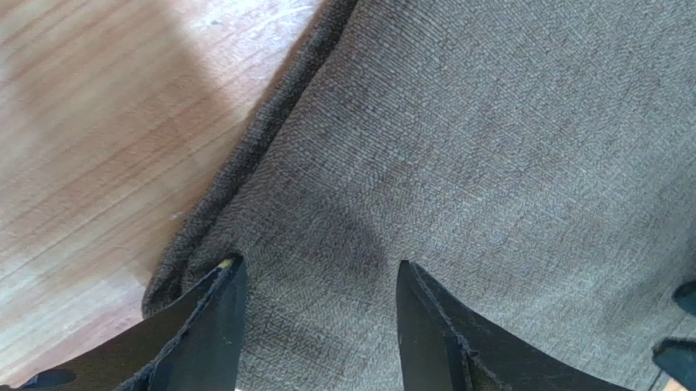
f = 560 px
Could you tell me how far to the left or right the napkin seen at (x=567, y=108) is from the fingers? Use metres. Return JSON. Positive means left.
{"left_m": -0.076}
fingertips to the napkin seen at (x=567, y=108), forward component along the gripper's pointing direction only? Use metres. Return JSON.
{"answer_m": 0.053}
